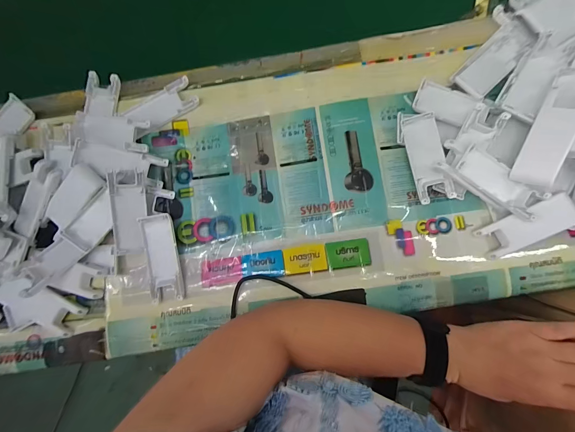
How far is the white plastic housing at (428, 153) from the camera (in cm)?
36.4
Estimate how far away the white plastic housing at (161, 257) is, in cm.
36.8
